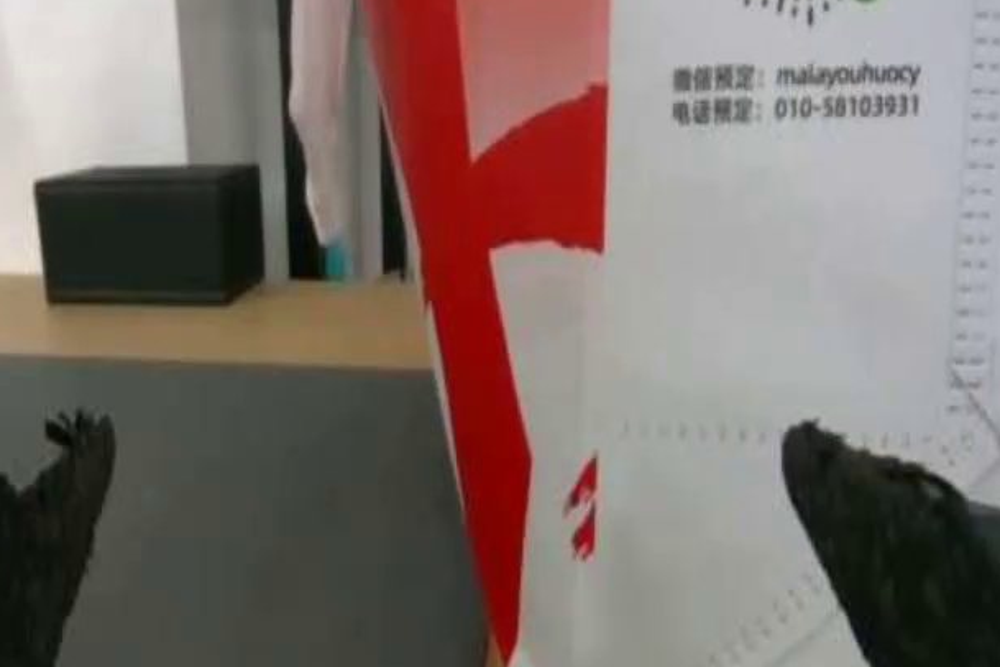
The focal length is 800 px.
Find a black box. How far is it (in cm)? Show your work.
Pixel: (128, 234)
Edges: (41, 238), (261, 233)
Size in pixels = sqrt((261 - 41)**2 + (238 - 233)**2) = 220 px
Real size ~ 22.2 cm
Depth = focal length * real size / size in pixels = 800 * 22.2 / 220 = 80.7 cm
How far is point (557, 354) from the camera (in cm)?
23.3
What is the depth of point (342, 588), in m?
0.391
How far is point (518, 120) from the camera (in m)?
0.222
